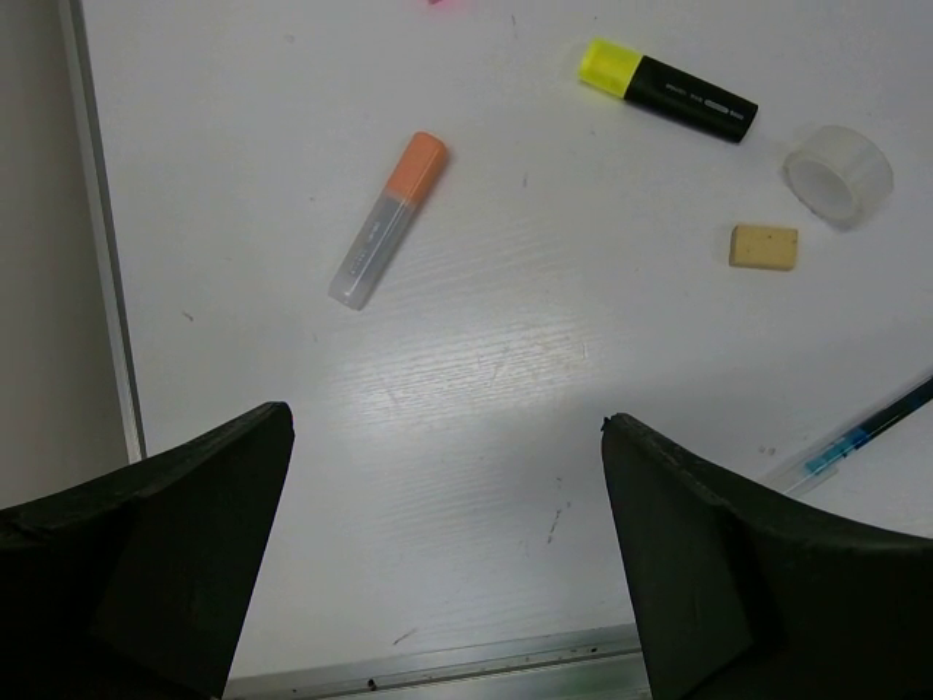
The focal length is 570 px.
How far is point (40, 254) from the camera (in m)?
0.399
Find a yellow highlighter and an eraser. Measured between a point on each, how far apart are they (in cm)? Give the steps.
Yellow highlighter: pixel (668, 91), depth ≈ 32.8 cm
Eraser: pixel (764, 245), depth ≈ 31.8 cm
Difference across the image ≈ 10.4 cm
Depth difference = 32.8 - 31.8 = 1.0 cm
Straight-line distance = √(difference across the image² + depth difference²) = √(10.4² + 1.0²) = 10.4 cm
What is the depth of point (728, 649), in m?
0.077
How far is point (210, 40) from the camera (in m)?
0.400
